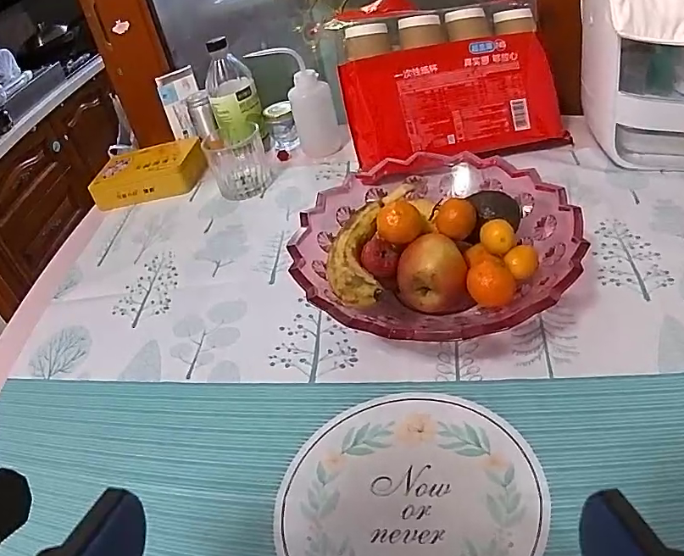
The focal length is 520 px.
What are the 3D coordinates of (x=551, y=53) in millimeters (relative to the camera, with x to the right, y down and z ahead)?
(312, -352, 695)

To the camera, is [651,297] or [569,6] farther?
[569,6]

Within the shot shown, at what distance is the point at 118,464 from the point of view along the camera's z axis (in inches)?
16.64

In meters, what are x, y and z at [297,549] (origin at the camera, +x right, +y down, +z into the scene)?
(-0.034, 0.195, 0.338)

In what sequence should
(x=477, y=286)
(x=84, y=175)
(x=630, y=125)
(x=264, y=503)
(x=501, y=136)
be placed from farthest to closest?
(x=84, y=175)
(x=501, y=136)
(x=630, y=125)
(x=477, y=286)
(x=264, y=503)

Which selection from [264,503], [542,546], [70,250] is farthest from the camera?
[70,250]

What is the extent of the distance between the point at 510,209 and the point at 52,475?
517 mm

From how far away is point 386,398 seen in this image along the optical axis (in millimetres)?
422

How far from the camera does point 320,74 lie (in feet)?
2.686

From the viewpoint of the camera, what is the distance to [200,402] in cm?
45.9

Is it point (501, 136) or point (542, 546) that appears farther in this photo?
point (501, 136)

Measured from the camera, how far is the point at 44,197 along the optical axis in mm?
1538

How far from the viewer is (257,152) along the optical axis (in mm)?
687

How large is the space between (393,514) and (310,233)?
0.281 meters

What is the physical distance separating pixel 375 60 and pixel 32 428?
0.579m

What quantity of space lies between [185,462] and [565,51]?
29.46 inches

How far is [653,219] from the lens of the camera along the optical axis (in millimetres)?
527

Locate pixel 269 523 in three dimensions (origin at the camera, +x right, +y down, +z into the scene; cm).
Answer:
(-5.7, 18.3, 35.7)

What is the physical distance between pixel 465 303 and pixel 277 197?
33.3cm

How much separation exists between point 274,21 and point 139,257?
1.419 ft

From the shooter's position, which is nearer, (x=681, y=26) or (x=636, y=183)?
(x=681, y=26)

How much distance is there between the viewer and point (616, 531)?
85 mm

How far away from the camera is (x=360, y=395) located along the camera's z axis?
16.97 inches
